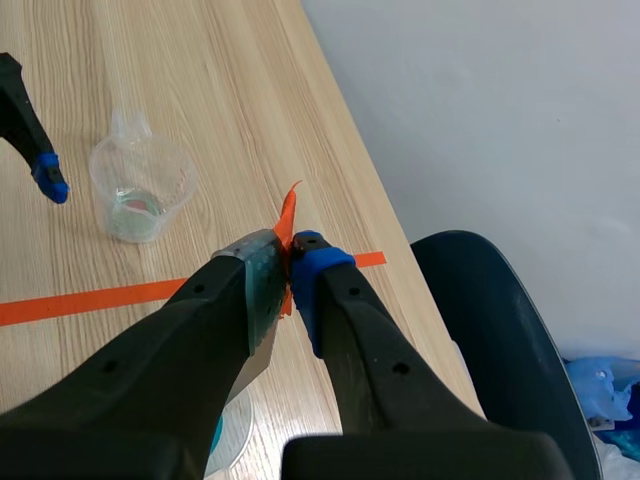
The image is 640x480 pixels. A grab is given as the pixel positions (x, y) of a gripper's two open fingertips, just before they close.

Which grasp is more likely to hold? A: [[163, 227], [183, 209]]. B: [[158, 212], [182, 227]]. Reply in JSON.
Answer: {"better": "B", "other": "too_narrow"}

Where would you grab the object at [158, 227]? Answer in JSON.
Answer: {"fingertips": [[160, 208], [186, 227]]}

